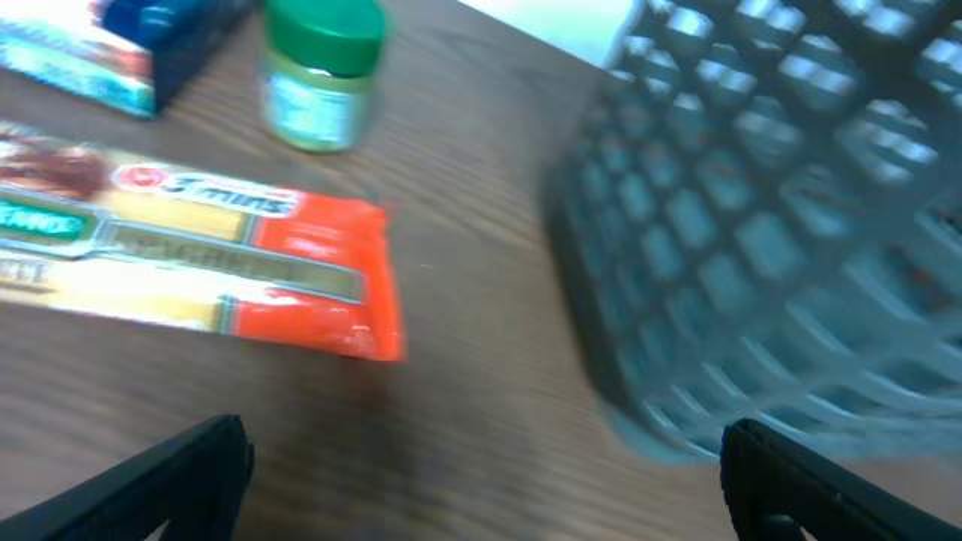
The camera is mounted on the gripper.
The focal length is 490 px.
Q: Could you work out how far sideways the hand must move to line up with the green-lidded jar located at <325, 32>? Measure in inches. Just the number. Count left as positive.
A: 3.2
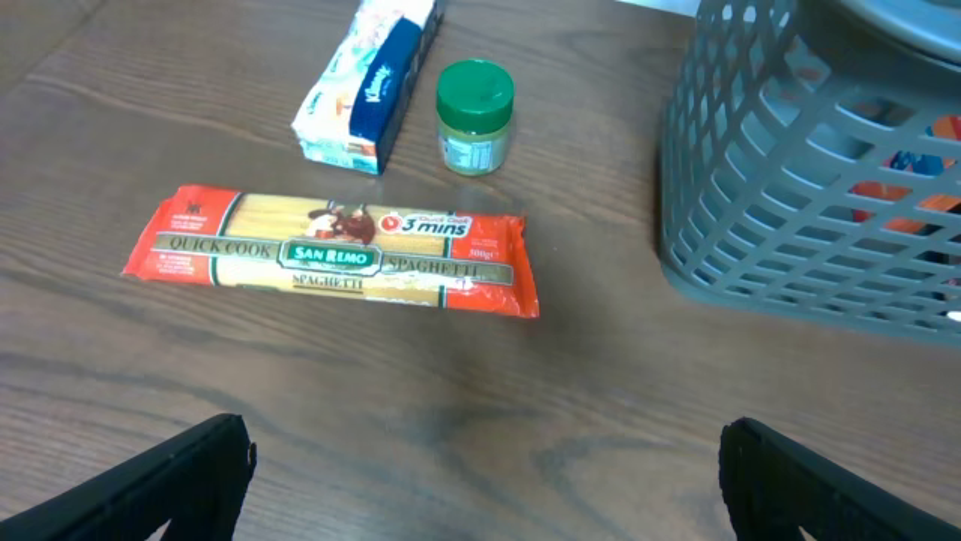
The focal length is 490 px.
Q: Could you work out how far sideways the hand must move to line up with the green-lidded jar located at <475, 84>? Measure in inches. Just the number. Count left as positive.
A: 0.3
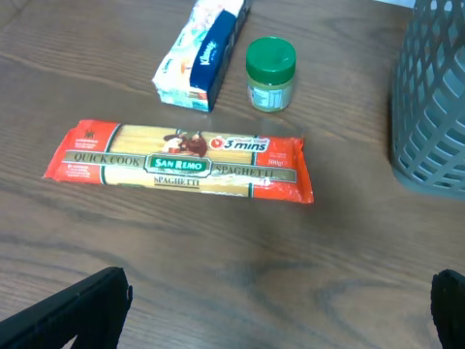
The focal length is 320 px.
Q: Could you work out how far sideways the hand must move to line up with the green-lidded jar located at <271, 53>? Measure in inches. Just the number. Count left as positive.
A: 0.4
